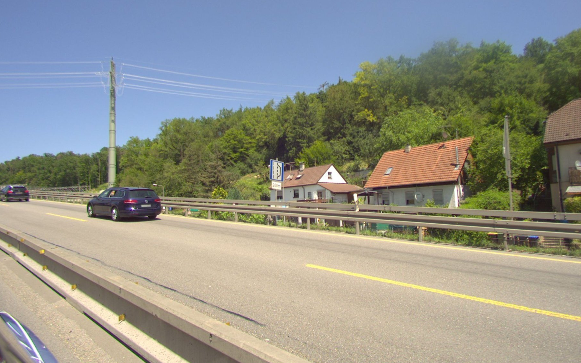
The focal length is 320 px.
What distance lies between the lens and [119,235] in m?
9.76

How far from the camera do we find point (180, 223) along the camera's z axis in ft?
42.4

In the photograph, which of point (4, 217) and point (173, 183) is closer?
point (4, 217)

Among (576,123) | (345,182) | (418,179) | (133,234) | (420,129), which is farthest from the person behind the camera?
(345,182)

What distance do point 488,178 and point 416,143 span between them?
1534cm

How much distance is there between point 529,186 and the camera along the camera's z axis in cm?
3277

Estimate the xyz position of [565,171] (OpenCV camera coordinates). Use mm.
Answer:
(19799, -708, 23656)

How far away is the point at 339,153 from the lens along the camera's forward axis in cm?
6216

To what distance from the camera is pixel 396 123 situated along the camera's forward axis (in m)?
46.5

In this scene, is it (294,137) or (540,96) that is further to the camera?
(294,137)

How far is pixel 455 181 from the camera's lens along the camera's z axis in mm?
29377

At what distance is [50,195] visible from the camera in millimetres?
31446

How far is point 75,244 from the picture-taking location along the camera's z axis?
8.27 meters

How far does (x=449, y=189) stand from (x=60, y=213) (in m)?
30.9

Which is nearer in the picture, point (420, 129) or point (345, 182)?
point (420, 129)

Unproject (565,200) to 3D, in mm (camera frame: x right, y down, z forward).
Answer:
(19812, 1283, 23660)

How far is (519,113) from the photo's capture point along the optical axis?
42945 millimetres

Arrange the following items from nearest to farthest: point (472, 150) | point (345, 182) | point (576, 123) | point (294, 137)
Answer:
point (576, 123)
point (472, 150)
point (345, 182)
point (294, 137)

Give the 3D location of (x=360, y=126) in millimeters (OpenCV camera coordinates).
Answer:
(15856, -12082, 73272)

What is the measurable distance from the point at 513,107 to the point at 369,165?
827 inches

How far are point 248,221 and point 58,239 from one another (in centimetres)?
719

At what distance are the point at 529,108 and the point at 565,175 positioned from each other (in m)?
22.6

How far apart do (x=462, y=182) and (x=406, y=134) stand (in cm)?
1444
